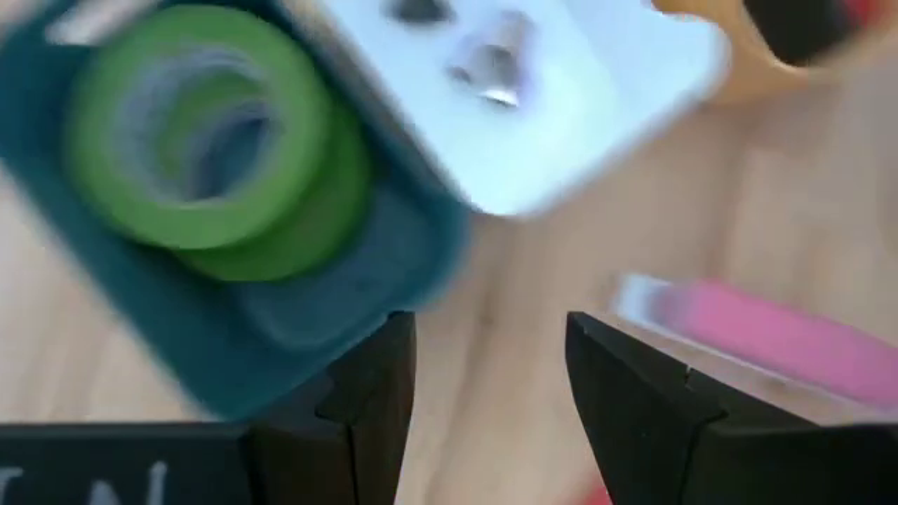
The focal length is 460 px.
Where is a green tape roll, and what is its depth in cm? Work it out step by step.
Pixel: (194, 42)
Edge pixels: (107, 219), (288, 39)
Apparent size = sqrt((288 - 107)^2 + (219 - 39)^2) = 255 px
Actual size ≈ 12.2 cm
Depth = focal length * actual size / apparent size = 460 * 12.2 / 255 = 22.0 cm
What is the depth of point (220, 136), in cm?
26.4
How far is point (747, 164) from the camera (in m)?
0.288
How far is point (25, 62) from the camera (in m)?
0.201
